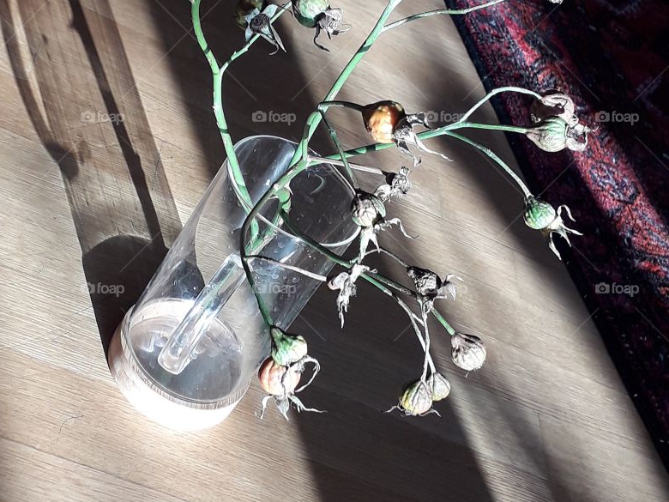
Q1. How far away does the clear glass vase located at [217, 297] sit from the point where this was shot? (Unit: inches)
A1. Depth: 25.9 inches.

Q2. The clear glass vase located at [217, 297] and the green stem located at [218, 77]: distance? (Unit: inches)
A2. I get 4.1 inches.

Q3. The green stem located at [218, 77] — depth? (Unit: inches)
A3. Somewhere near 24.3 inches.

